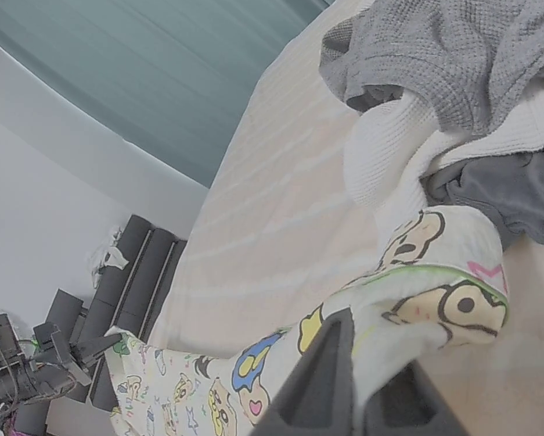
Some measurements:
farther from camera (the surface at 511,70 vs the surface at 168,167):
surface at 168,167
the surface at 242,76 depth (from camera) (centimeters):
153.5
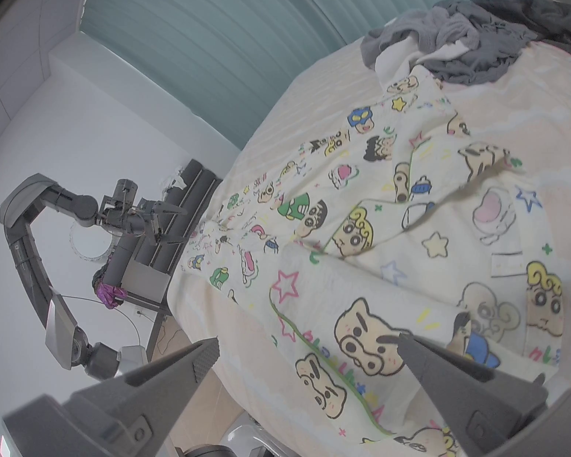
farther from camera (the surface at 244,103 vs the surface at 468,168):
surface at 244,103
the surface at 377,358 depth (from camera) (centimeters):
8.4
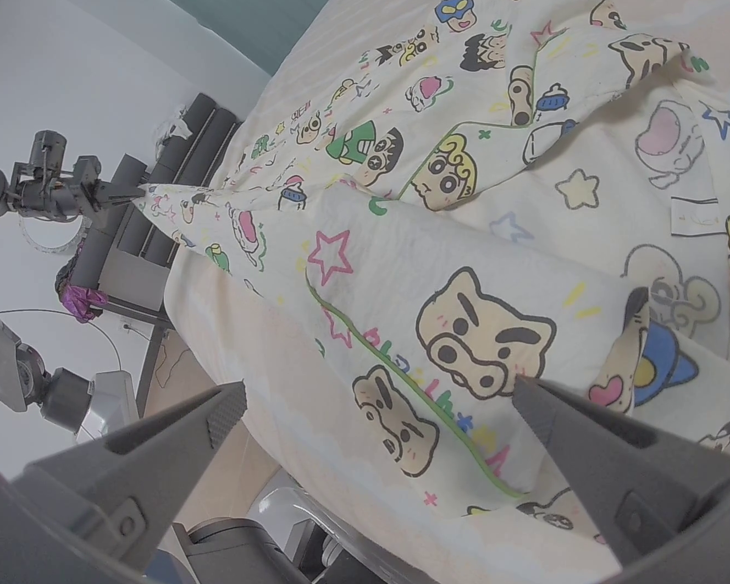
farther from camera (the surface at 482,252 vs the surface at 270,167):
surface at 270,167
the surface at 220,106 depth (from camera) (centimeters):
163.7
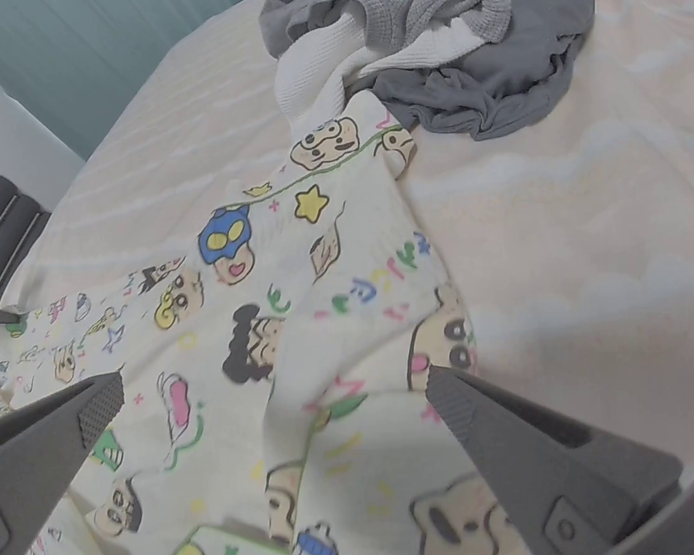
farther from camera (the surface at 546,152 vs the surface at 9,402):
surface at 9,402
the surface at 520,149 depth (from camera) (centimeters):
17.2
